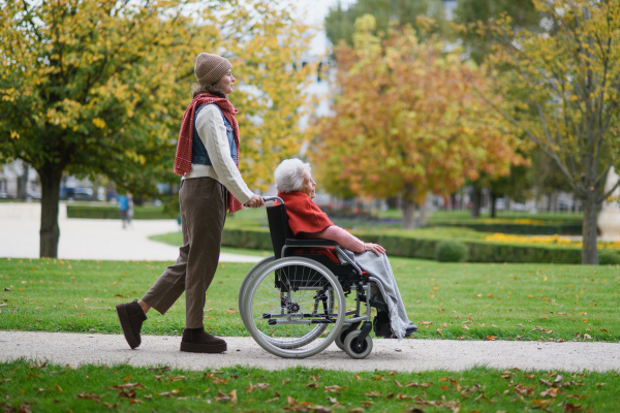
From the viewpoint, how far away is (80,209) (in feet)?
118

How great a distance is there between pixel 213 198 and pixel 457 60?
21.6 meters

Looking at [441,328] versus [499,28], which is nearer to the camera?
[441,328]

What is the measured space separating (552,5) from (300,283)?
29.2 ft

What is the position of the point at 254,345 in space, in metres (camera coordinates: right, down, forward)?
(-0.41, 1.04, 4.93)

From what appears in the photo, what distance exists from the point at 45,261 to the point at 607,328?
7.96 metres

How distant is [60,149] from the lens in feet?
36.7

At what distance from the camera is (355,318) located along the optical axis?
4578 mm

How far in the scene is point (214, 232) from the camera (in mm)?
4434

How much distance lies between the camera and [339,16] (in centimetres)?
3997

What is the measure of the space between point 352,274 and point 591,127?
8.63m

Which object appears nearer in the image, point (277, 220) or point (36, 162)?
point (277, 220)

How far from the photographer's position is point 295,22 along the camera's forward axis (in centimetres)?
1255

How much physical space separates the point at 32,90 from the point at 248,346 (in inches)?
274

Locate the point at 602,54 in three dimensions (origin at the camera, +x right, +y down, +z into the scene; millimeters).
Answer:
(4635, -2412, 10445)

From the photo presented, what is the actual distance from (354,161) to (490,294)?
16.0 m

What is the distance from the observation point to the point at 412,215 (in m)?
24.7

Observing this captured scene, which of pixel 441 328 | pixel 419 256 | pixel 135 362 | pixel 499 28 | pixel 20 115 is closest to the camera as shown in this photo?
pixel 135 362

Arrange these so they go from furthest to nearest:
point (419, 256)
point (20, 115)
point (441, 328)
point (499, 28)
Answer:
1. point (419, 256)
2. point (499, 28)
3. point (20, 115)
4. point (441, 328)

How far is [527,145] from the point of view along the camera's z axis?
14.9 metres

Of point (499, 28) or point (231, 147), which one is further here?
point (499, 28)

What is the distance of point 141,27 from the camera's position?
35.0 ft

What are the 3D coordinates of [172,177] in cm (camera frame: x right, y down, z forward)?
(-238, -51, 1139)
